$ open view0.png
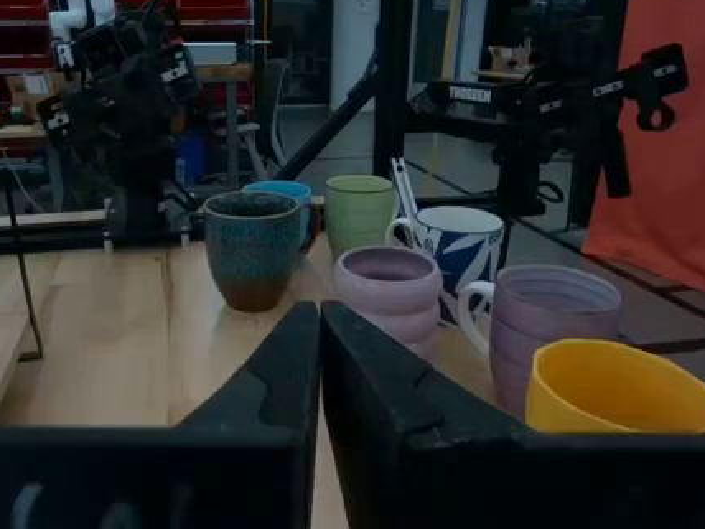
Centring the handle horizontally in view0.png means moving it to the left.
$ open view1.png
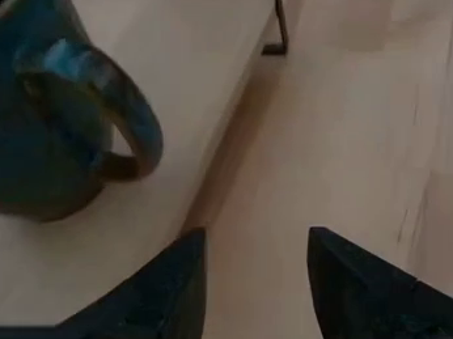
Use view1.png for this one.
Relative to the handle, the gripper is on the right.
